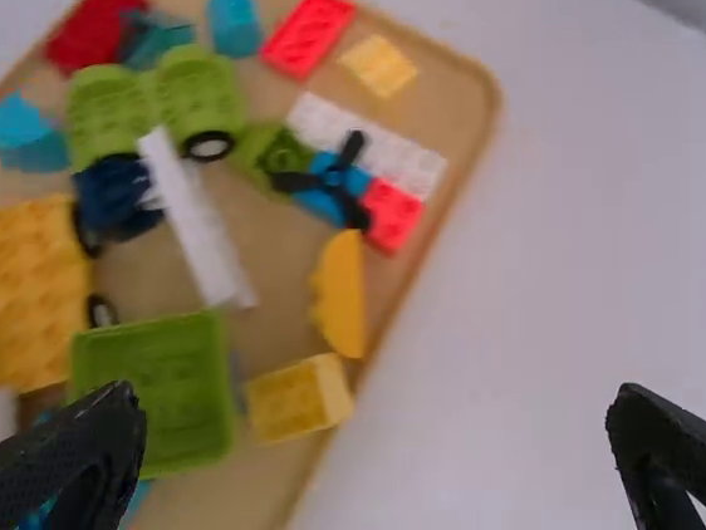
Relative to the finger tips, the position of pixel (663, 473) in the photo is lower.
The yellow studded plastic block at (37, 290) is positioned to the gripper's left.
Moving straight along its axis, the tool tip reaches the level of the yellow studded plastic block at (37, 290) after 13 centimetres.
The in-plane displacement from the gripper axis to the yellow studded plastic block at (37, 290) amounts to 16 centimetres left and 6 centimetres down.
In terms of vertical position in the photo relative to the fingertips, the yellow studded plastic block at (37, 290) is further up.
